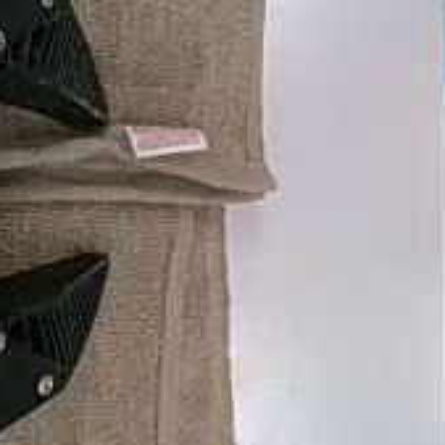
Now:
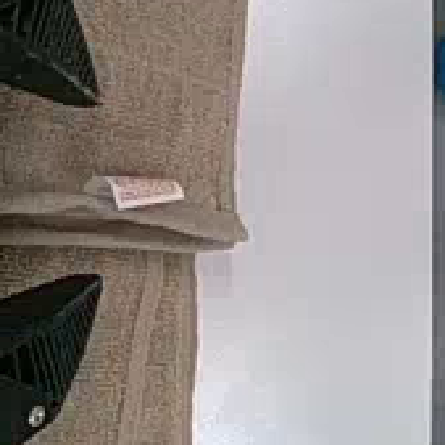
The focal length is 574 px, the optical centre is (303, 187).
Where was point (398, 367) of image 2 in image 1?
[419, 334]
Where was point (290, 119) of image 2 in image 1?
[304, 69]
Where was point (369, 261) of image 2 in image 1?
[388, 223]
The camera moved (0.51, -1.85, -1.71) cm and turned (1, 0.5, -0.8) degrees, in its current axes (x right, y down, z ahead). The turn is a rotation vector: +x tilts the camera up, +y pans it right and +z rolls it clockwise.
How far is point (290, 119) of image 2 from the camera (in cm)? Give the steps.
Match in image 1: (304, 69)
Lens distortion: small
Without the rotation = (304, 69) rotated by (-1, -0.5, 0.8) degrees = (301, 79)
Shift in y = 79 - 119 = -40 px
Pixels from centre = 79 - 187 = -108 px
Depth = (focal length * move down - pixels from centre * move ahead) / shift = (574 * (-1.85) - (-108) * (-1.71)) / (-40) = (-1061.9 - 184.68) / (-40) = -1246.58 / (-40) = 31.2 cm
